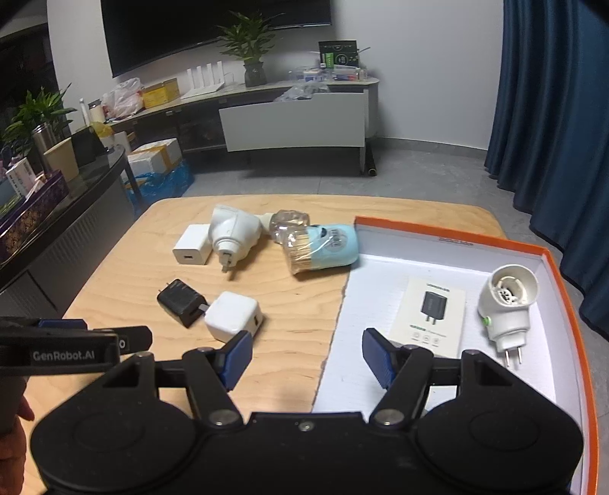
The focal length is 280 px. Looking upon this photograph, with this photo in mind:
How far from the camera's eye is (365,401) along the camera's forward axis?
198mm

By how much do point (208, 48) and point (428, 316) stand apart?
1.678 metres

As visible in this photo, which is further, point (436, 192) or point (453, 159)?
point (453, 159)

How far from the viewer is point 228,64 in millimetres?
1204

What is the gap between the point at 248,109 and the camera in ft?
3.304

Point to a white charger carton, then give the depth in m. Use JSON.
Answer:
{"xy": [434, 310], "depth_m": 0.220}

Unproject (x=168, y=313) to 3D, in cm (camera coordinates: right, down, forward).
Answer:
(-14.6, 4.7, 27.1)

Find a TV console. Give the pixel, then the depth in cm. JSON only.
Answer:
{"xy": [297, 114], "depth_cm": 101.1}

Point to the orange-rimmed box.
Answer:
[563,289]

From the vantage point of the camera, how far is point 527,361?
0.195 meters

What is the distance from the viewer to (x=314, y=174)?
130.8cm

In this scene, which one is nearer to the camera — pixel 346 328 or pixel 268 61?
pixel 346 328

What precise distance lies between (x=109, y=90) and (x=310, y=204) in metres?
1.977

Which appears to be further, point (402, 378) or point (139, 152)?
point (139, 152)

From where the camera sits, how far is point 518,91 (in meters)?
0.833

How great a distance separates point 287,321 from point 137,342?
0.137m

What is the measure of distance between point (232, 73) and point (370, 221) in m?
1.480

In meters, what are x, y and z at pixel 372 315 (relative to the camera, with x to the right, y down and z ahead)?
(0.060, 0.043, 0.256)

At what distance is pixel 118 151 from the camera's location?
24.58 inches

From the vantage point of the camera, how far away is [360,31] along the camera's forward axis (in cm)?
104.9
